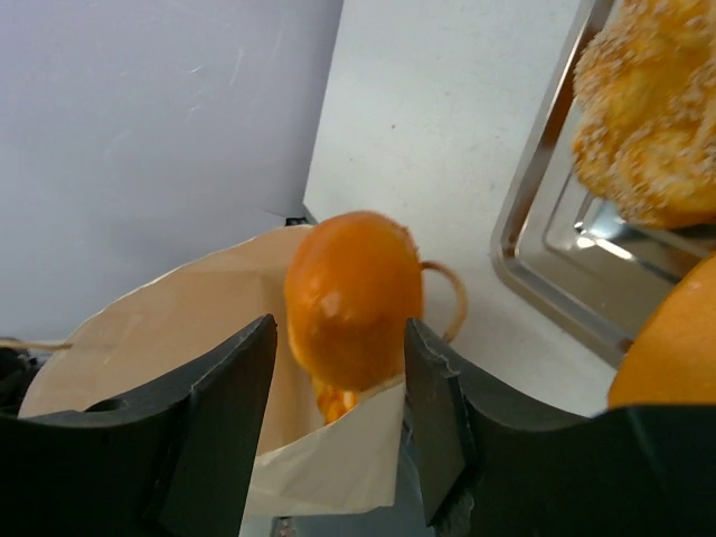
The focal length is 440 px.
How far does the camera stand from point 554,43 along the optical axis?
33.7cm

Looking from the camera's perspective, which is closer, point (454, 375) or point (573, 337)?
point (454, 375)

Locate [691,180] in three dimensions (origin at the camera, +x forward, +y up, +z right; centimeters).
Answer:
(18.6, 4.1, 14.3)

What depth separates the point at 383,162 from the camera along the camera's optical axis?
568 mm

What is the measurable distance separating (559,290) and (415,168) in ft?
0.769

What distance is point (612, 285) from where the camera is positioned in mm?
297

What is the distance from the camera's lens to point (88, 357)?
13.94 inches

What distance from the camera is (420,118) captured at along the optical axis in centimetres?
49.7

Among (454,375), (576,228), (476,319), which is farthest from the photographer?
(476,319)

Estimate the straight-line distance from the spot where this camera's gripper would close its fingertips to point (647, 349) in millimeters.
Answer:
158

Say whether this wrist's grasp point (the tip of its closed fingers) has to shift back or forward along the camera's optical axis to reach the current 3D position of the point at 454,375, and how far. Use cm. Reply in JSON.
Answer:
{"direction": "back", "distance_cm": 5.7}

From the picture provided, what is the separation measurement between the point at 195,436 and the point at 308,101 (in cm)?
78.7

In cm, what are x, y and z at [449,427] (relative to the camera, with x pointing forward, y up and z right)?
(7.6, -2.6, 1.6)

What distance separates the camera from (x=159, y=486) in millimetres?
63

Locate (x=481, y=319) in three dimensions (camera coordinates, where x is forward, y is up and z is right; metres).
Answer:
(0.412, -0.042, 0.116)

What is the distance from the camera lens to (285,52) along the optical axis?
2.376 ft

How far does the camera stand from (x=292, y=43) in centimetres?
72.1

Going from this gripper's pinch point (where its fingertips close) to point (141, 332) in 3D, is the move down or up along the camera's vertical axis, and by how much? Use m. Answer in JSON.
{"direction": "down", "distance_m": 0.032}

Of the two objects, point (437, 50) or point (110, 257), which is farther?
point (110, 257)

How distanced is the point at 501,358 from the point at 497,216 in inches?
5.00

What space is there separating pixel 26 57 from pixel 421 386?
2.465ft

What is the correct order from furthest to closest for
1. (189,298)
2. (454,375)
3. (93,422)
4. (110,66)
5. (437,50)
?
1. (110,66)
2. (437,50)
3. (189,298)
4. (454,375)
5. (93,422)

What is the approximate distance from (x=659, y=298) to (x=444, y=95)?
0.292m

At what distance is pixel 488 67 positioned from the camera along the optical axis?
0.401 meters

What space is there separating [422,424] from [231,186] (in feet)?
2.528

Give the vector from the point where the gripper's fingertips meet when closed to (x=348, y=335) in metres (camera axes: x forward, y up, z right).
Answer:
(0.029, -0.008, 0.002)

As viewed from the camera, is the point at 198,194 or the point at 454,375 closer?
the point at 454,375
